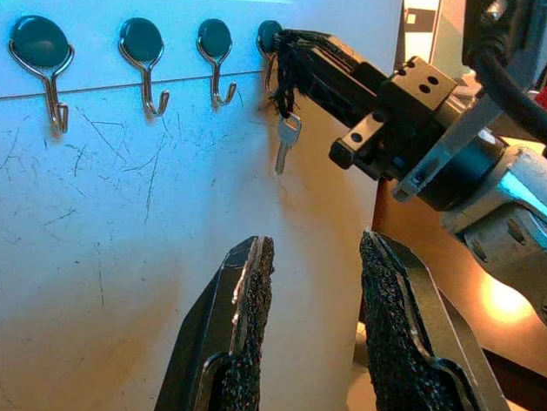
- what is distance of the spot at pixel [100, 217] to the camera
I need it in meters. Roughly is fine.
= 0.18
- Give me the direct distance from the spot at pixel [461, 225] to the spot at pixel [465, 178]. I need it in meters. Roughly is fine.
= 0.03
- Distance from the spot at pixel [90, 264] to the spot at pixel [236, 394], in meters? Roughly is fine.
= 0.15
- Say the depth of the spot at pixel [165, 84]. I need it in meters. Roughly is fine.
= 0.18
